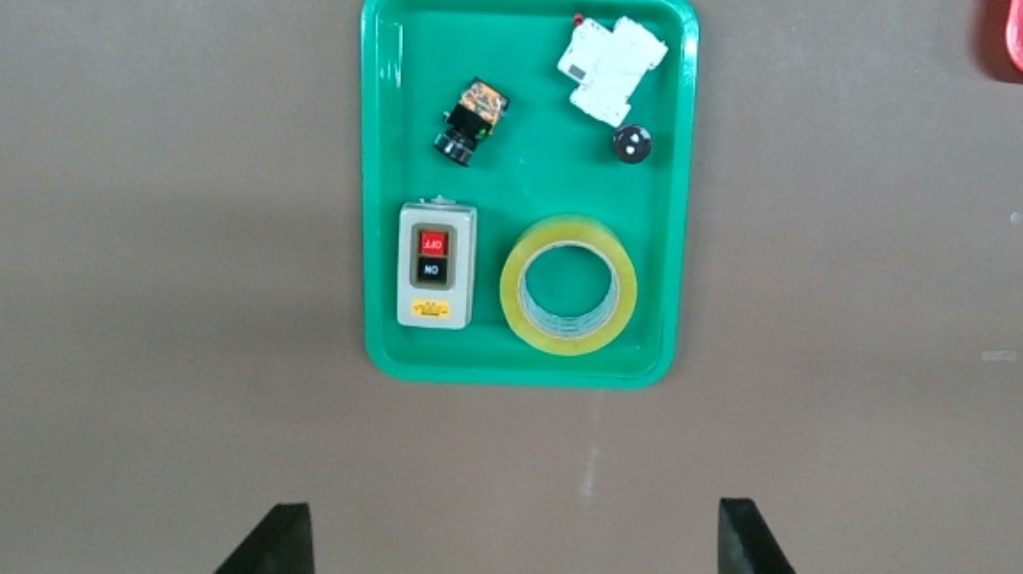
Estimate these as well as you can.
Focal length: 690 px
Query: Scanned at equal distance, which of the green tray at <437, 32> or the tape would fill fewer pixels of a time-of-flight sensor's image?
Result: the tape
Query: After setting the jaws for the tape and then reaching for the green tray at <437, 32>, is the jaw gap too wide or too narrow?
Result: too narrow
